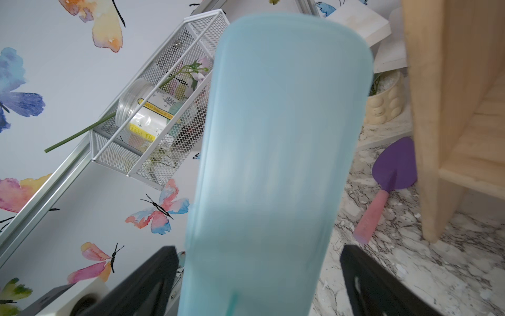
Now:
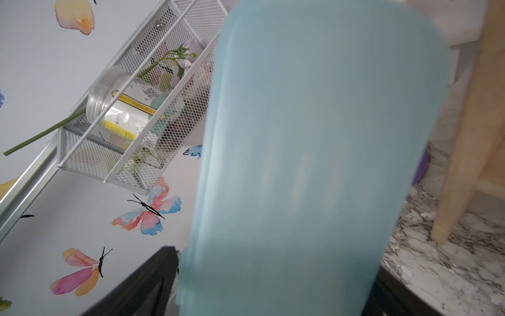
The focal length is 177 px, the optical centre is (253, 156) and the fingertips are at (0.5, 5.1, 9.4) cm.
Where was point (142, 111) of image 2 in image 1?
[162, 116]
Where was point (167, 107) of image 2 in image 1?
[183, 113]
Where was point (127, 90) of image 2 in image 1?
[150, 98]
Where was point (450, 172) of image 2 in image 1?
[417, 164]
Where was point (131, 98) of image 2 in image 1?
[153, 104]
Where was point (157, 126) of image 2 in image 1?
[174, 129]
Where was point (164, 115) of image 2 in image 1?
[180, 120]
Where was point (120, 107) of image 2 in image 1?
[143, 112]
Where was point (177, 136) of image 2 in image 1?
[190, 138]
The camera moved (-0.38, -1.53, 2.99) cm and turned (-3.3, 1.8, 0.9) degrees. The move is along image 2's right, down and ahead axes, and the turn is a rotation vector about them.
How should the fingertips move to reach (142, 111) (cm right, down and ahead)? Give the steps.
In image 1: (162, 116)
Lens distortion: small, but non-square pixels can throw off triangulation
Depth ≈ 23.1 cm
Right of the camera ≈ -14.5 cm
Down from the camera ≈ -5.6 cm
Offset = (right, down, depth) - fingertips = (-14.5, -5.6, 23.1) - (0.5, 5.1, 9.4) = (-15.0, -10.7, 13.7) cm
Between the fingers? no
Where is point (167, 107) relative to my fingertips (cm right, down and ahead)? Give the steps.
In image 1: (183, 113)
Lens distortion: small
Without the rotation = (183, 113) rotated by (3.3, -1.8, -0.9) degrees = (175, 103)
Shift in x = 175 - 167 = 8 px, too small to triangulate
Depth ≈ 23.7 cm
Right of the camera ≈ -11.6 cm
Down from the camera ≈ -6.1 cm
Offset = (right, down, depth) - fingertips = (-11.6, -6.1, 23.7) - (0.5, 5.1, 9.4) = (-12.1, -11.2, 14.3) cm
Between the fingers? no
